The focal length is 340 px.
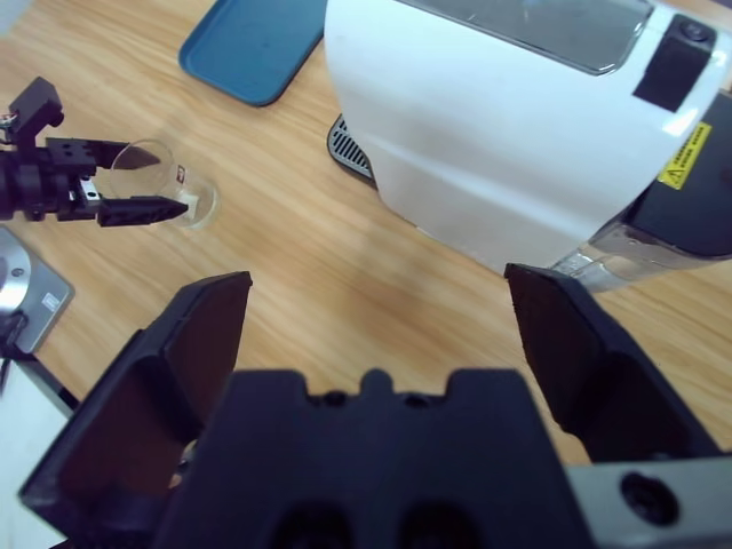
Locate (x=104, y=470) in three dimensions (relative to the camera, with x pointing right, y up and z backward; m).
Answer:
(-0.048, -0.032, -0.059)

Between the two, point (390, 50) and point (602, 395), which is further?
point (390, 50)

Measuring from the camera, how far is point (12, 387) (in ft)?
1.36

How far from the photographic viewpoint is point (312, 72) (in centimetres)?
43.3

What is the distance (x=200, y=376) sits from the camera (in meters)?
0.08

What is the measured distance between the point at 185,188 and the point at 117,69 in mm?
302

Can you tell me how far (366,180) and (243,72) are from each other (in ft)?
0.79

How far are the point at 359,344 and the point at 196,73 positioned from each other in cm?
42.6

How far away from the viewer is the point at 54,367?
0.41 meters

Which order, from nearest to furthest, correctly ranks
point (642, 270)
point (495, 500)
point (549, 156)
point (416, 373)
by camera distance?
point (495, 500) < point (549, 156) < point (642, 270) < point (416, 373)

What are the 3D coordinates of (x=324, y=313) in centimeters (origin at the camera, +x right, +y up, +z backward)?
(-5.7, -2.6, -37.2)

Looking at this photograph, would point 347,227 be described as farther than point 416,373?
Yes

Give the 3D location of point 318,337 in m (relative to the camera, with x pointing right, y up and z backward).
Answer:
(-0.062, -0.052, -0.368)

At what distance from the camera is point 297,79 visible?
0.43 meters

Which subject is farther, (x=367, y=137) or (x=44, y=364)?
(x=44, y=364)

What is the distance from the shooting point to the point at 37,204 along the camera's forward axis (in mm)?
273

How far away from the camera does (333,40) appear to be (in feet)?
0.63

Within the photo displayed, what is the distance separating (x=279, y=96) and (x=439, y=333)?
1.170 feet

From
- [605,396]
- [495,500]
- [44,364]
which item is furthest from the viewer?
[44,364]

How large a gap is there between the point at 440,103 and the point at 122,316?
42.8 centimetres

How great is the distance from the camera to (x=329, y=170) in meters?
0.40

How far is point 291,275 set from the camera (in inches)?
15.20

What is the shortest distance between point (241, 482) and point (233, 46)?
576 millimetres
